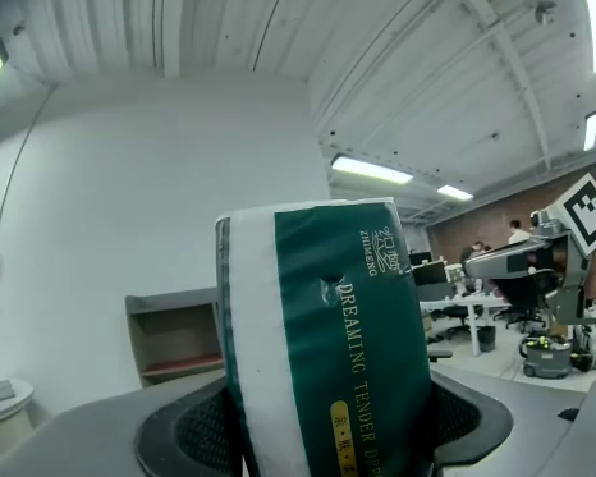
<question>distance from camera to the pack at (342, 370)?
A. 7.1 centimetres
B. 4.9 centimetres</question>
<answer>A</answer>
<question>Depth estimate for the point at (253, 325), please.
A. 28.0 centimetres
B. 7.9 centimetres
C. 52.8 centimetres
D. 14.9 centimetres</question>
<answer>B</answer>
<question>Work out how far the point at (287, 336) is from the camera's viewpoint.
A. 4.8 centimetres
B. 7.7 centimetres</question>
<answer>B</answer>
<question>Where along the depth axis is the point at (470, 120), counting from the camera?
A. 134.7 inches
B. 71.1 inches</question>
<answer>B</answer>
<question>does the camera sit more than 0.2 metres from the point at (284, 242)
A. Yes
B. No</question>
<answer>B</answer>
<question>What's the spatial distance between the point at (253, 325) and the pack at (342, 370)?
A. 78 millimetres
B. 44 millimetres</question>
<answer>B</answer>
